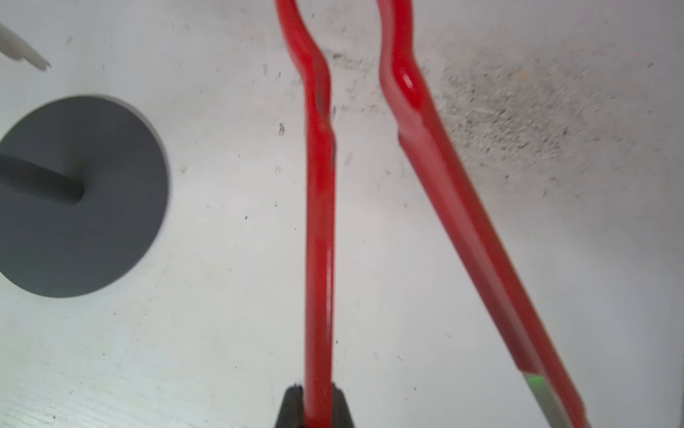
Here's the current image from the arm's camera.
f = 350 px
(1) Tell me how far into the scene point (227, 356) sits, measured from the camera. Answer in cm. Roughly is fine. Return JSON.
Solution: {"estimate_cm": 23}
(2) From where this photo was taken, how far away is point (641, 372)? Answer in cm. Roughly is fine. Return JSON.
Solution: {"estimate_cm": 24}
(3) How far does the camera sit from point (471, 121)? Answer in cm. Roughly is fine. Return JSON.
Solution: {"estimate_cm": 27}
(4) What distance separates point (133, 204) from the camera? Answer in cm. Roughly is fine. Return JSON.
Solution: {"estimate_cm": 24}
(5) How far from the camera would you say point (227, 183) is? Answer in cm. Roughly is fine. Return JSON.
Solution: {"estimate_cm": 25}
